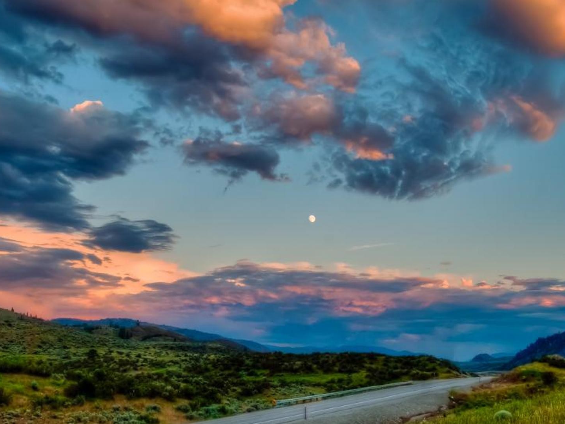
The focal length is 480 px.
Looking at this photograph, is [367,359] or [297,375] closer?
[297,375]

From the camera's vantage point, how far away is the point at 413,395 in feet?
119

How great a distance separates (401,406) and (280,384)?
860 inches

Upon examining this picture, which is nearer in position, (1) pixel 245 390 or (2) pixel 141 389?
(2) pixel 141 389

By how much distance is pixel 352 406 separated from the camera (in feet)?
101

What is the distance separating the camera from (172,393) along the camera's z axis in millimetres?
35738

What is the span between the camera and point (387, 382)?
178 ft

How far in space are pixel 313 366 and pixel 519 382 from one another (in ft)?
102

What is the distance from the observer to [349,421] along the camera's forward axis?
25829 mm

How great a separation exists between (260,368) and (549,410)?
59.7 m

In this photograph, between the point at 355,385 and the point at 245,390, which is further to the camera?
the point at 355,385

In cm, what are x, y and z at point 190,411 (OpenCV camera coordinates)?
(-608, 1334, 3284)

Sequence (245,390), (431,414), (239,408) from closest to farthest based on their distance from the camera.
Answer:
(431,414), (239,408), (245,390)

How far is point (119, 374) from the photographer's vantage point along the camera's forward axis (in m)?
45.1

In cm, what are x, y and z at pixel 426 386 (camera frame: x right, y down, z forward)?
(1341, 1628, 4436)

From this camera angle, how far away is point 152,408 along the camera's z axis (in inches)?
1241

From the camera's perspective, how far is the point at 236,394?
41.8 meters

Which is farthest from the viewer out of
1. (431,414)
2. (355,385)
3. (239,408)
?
(355,385)

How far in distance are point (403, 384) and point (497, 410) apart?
36027 mm

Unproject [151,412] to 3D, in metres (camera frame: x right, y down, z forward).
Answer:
(-8.03, 12.43, 30.50)

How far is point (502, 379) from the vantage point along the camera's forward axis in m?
42.9

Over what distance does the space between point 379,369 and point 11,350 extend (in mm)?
52542

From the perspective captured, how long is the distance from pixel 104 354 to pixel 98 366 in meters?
18.6
